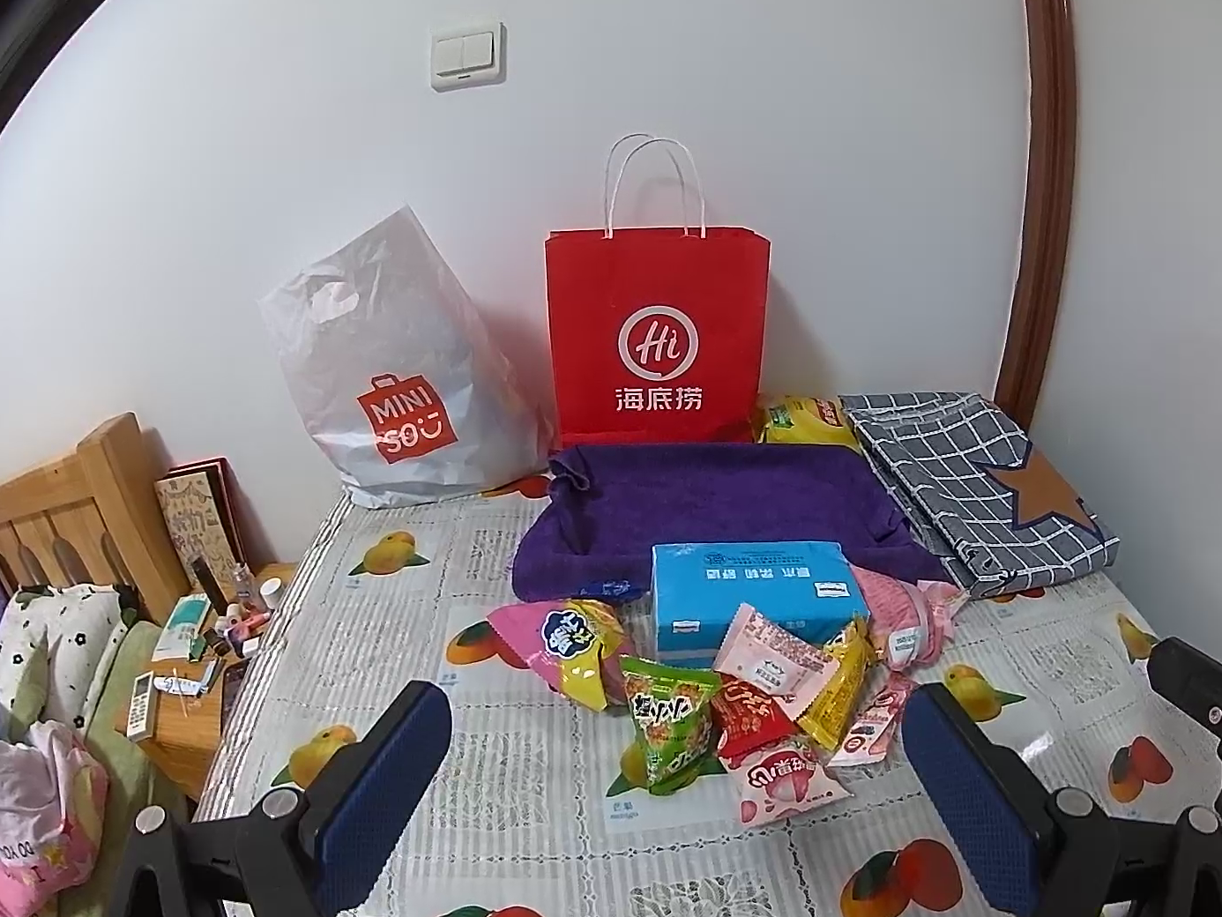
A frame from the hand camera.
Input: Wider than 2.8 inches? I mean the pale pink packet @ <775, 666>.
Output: No
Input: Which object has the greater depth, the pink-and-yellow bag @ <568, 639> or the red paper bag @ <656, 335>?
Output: The red paper bag
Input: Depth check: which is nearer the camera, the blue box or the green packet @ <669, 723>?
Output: The green packet
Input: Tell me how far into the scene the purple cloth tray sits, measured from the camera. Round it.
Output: Approx. 23 inches
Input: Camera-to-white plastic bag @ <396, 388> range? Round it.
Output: Approx. 19 inches
